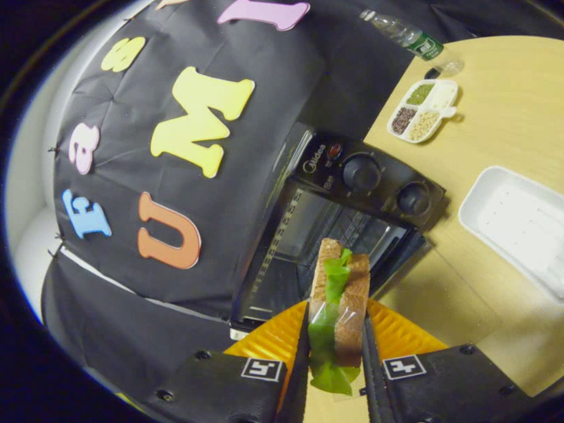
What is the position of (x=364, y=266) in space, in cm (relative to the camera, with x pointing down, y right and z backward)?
(3.7, 4.8, -12.2)

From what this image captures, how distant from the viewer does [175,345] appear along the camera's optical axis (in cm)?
70.4

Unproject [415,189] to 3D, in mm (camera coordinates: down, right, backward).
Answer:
(-27, 139, -202)

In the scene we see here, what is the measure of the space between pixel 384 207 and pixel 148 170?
0.77m

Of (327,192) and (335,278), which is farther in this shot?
(327,192)

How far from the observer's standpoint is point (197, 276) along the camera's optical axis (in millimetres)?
828

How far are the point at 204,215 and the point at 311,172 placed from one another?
610mm

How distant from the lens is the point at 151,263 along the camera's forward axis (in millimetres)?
806

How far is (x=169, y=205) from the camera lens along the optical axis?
0.72m

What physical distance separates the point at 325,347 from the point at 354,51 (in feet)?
2.38

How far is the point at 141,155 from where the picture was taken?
0.66 meters

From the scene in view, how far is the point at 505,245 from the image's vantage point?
0.419 ft

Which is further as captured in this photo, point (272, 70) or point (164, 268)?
point (164, 268)

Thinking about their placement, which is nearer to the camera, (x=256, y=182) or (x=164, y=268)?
(x=256, y=182)

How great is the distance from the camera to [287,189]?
20.8 centimetres

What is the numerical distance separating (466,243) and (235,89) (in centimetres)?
68.4

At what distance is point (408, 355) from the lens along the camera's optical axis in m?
0.06

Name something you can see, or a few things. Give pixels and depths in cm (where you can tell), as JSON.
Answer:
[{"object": "open oven", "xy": [358, 201], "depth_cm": 21.2}, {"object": "white tray", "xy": [536, 232]}, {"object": "lowered door", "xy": [443, 297], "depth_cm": 18.4}]
